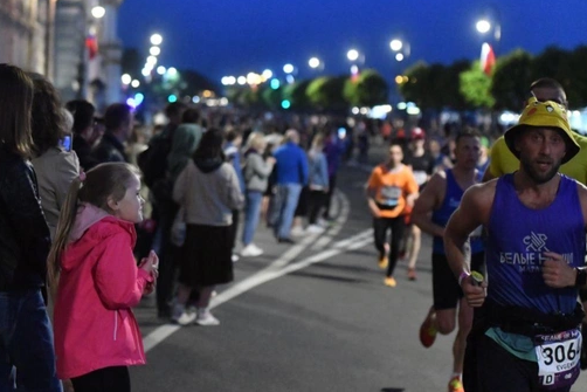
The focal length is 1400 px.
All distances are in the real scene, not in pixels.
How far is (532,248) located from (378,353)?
511 centimetres

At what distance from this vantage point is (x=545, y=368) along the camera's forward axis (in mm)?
5198

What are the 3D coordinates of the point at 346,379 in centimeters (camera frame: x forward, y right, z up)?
(906, 34, -119)

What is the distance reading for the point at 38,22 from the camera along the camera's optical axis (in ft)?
193

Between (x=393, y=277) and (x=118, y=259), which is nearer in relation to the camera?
(x=118, y=259)

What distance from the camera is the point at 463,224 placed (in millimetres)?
5524

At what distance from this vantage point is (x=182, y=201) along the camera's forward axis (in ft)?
38.1

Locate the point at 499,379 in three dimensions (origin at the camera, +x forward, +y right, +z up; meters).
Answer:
(5.20, 0.77, -0.68)

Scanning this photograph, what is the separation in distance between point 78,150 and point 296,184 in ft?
37.1

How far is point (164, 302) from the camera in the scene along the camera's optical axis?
38.8 ft

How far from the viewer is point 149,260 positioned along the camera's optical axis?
18.1 ft

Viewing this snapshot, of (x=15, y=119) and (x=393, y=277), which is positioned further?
(x=393, y=277)

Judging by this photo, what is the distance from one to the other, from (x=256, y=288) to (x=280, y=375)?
522 centimetres

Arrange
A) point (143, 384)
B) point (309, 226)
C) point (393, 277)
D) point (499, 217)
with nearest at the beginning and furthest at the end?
point (499, 217), point (143, 384), point (393, 277), point (309, 226)

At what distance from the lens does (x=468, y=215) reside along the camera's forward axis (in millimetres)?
5445

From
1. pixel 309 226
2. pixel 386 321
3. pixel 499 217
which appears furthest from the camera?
pixel 309 226

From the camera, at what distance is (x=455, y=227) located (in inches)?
221

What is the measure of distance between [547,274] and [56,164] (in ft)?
9.81

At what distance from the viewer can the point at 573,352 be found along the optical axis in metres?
5.32

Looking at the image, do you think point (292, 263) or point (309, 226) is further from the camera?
point (309, 226)

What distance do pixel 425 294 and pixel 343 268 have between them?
9.19 ft

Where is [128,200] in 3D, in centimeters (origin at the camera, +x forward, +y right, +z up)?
(545, -64, -2)

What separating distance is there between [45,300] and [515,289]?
6.76 feet
